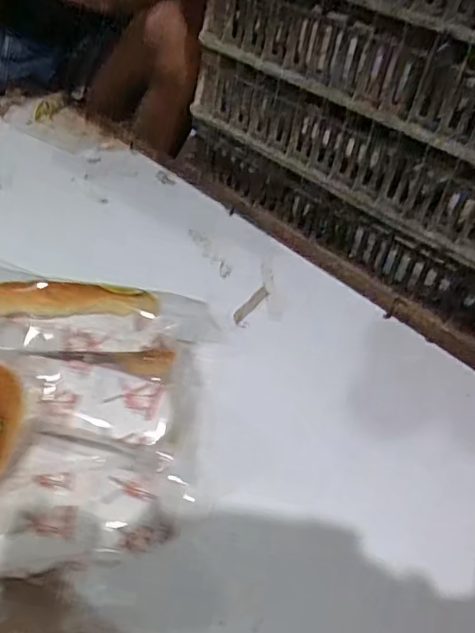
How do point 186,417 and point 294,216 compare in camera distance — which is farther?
point 294,216

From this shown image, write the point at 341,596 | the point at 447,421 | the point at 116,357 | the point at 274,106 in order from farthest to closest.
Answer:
the point at 274,106
the point at 447,421
the point at 116,357
the point at 341,596

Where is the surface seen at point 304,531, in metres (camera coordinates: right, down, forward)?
(0.049, 0.159, 0.403)

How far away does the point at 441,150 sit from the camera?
1.939ft

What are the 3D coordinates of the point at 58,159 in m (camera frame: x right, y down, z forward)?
(-0.245, -0.211, 0.776)

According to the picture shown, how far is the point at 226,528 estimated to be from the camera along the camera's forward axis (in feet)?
1.273

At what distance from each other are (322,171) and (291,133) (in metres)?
0.059

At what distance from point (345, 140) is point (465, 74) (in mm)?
139

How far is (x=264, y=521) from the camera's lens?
15.82 inches

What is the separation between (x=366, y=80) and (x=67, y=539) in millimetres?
537

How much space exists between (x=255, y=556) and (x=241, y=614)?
42 mm

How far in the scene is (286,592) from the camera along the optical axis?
367mm

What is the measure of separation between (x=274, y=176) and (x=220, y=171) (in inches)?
3.45

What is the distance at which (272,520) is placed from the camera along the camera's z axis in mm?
403

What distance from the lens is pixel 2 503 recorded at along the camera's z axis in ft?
1.078

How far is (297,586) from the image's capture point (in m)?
0.371

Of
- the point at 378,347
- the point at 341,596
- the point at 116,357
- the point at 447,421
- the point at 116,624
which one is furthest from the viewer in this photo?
the point at 378,347

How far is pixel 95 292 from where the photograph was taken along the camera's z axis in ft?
1.402

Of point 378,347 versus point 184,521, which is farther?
point 378,347

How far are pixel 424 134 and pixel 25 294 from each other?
41.7 centimetres

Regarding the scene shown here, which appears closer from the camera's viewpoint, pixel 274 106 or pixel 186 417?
pixel 186 417

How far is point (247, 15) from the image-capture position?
2.336 ft

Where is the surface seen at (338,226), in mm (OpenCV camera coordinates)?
(117, -104, 707)
